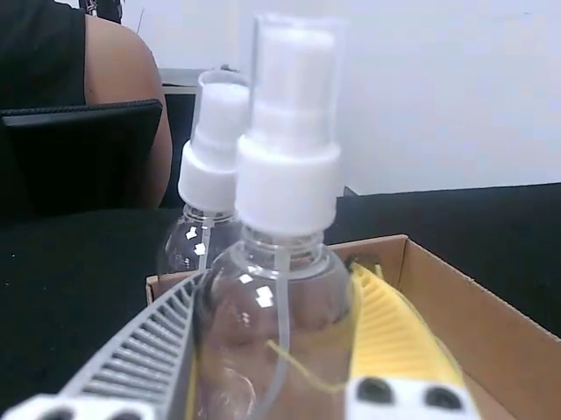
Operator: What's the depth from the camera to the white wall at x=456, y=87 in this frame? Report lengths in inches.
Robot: The camera is 33.5 in from the white wall at x=456, y=87.
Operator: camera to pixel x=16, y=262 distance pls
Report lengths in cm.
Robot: About 31.4 cm.
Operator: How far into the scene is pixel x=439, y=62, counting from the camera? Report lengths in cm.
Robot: I'd say 89.2 cm.
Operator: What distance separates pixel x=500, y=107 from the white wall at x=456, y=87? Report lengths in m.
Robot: My estimate is 0.125 m.
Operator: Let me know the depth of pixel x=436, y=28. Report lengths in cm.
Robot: Roughly 89.1 cm.
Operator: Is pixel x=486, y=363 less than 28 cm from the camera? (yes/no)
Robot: Yes
